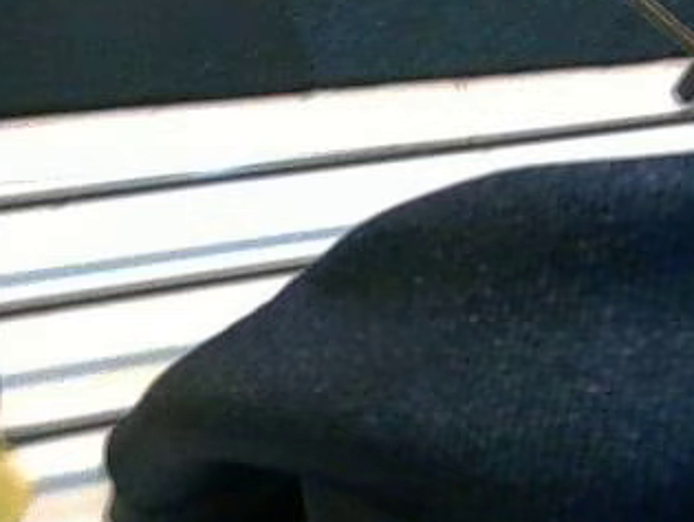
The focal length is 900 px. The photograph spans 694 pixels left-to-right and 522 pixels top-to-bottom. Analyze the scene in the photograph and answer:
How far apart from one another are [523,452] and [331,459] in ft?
0.051

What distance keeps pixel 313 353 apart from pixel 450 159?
3.058ft

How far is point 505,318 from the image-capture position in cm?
6.3

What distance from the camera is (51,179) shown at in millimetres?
912

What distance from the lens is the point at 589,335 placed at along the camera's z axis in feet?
0.198

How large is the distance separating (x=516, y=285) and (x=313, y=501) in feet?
0.081

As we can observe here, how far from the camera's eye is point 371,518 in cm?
6.7

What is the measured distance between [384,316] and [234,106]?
3.109ft

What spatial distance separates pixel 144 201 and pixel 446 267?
0.873 m

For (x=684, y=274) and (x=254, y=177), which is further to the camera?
(x=254, y=177)

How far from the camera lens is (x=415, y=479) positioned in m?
0.062

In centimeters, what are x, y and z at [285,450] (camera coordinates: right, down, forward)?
(-0.5, 1.5, 7.0)

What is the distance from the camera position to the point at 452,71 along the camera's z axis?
1.062m

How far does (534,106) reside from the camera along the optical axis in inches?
41.28

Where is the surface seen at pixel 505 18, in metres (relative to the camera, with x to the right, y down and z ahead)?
(0.192, -0.293, 1.122)

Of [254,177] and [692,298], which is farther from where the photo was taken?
[254,177]

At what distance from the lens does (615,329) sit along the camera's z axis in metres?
0.060

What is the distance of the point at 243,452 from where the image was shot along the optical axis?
0.075 metres

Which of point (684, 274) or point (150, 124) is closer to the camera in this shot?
point (684, 274)

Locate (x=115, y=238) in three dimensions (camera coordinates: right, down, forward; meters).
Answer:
(-0.229, -0.021, 0.884)

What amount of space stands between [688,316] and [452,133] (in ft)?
3.167
